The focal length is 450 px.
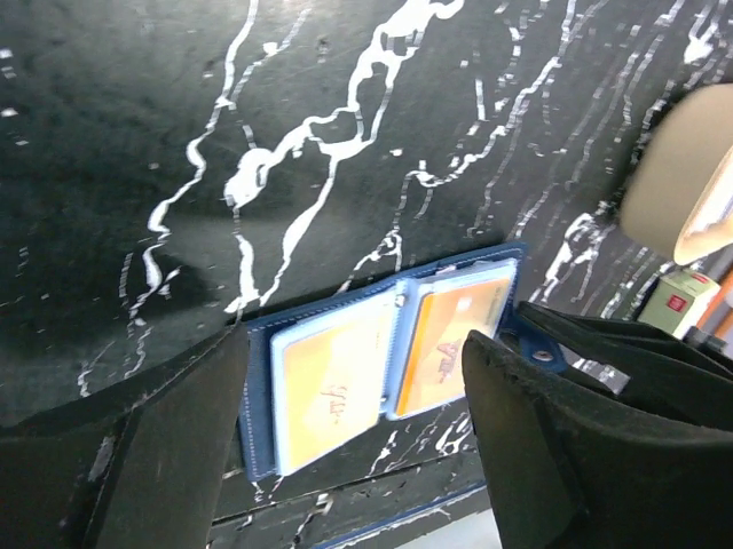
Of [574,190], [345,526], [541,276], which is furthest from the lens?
[345,526]

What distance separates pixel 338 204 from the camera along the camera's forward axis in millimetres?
165

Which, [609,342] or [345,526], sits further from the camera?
[345,526]

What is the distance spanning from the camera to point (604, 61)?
0.203 metres

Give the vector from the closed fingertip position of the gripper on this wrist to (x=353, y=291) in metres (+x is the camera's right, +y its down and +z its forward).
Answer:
(0.000, -0.013, 0.043)

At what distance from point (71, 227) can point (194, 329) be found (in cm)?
5.5

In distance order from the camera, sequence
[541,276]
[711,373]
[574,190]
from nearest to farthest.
[711,373], [574,190], [541,276]

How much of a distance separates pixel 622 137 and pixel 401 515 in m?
0.336

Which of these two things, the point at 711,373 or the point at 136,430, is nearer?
the point at 136,430

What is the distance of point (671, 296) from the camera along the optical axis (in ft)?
1.337

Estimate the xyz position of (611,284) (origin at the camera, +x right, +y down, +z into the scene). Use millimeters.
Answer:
(203, 5, 357)

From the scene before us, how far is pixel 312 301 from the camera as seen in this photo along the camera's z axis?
0.185 meters

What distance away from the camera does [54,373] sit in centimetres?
14.1

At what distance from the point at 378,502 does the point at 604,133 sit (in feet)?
0.979

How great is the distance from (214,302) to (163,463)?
0.078 meters

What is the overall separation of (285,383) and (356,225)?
71 millimetres

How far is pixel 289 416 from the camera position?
0.198 metres

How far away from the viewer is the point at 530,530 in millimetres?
90

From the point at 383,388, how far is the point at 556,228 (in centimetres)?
13.7

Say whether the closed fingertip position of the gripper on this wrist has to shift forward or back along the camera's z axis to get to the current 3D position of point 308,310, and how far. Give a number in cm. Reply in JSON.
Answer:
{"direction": "forward", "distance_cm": 2.9}

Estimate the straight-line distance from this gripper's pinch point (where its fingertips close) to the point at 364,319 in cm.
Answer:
4.5

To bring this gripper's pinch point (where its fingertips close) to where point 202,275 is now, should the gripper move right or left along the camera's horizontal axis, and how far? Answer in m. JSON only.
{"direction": "left", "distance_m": 0.051}

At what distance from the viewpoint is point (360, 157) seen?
0.160m

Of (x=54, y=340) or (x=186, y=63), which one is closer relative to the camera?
(x=186, y=63)

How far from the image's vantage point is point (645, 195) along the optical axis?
26.4cm

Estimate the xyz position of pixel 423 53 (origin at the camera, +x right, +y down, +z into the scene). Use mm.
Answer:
(22, -76, 150)

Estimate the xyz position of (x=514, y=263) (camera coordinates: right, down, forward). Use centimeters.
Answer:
(8.0, -0.7, 22.9)
